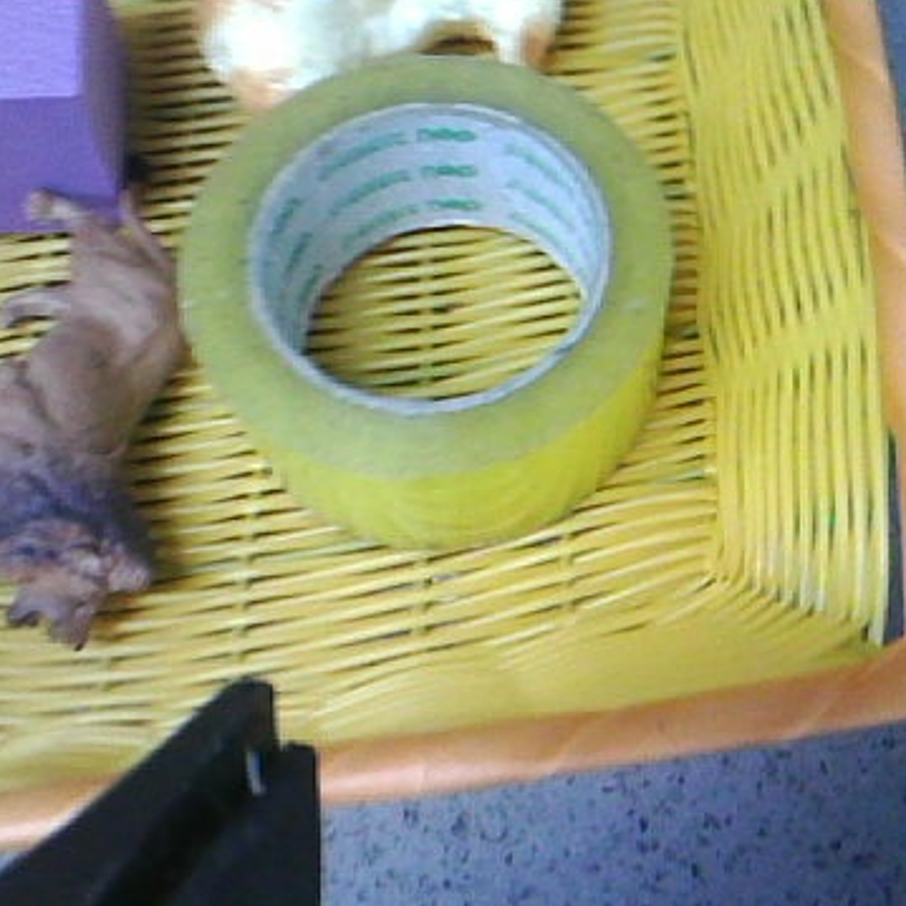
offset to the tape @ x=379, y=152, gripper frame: left 56 mm, up 25 mm, forward 215 mm
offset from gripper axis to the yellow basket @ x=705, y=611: right 23 mm, down 70 mm
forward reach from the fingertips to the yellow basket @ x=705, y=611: 154 mm
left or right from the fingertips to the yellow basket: right
